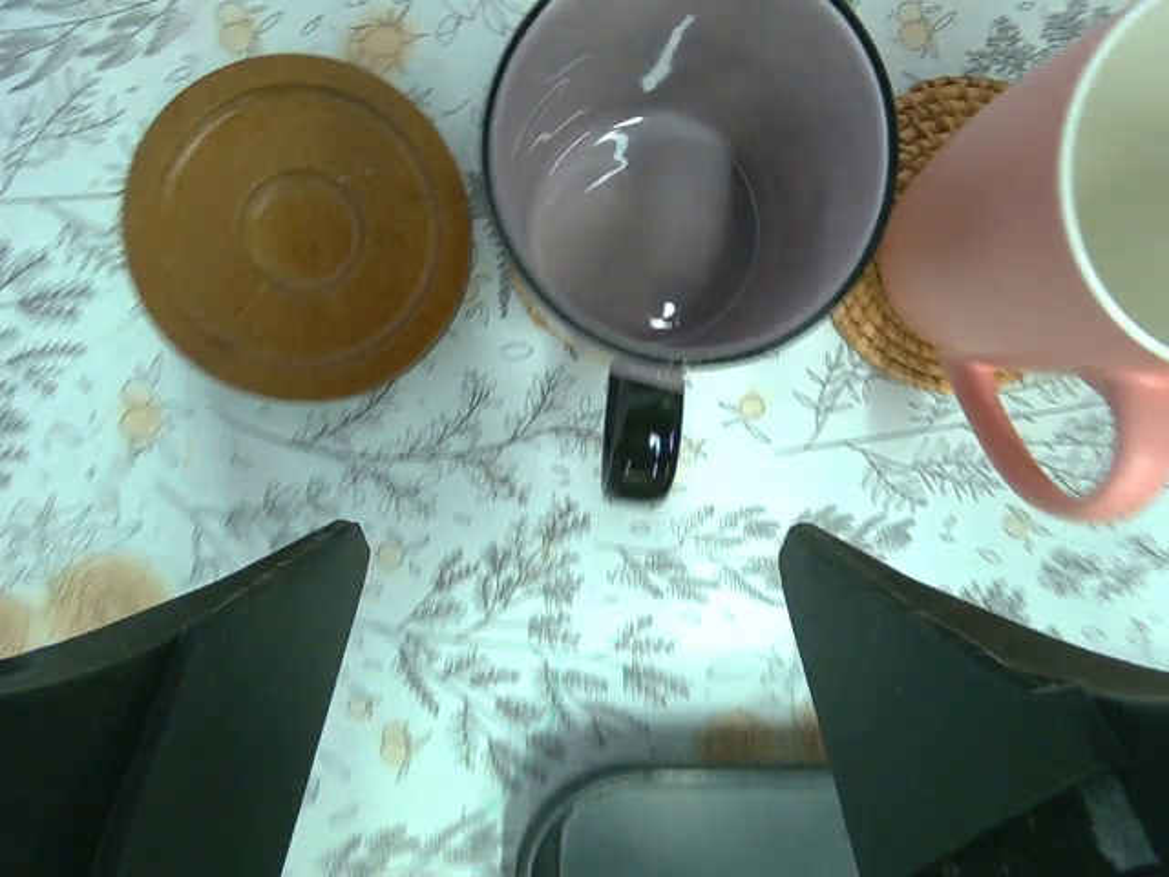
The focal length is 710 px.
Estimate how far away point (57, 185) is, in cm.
22.8
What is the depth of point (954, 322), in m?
0.194
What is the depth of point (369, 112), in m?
0.223
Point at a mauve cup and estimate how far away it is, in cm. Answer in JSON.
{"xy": [691, 154], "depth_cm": 22.2}
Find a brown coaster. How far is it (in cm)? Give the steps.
Location: (298, 220)
Endpoints: (125, 227), (470, 227)
Size in pixels = 470 - 125 = 345 px
Real size ~ 10.8 cm
Depth = focal length * real size / size in pixels = 710 * 10.8 / 345 = 22.2 cm
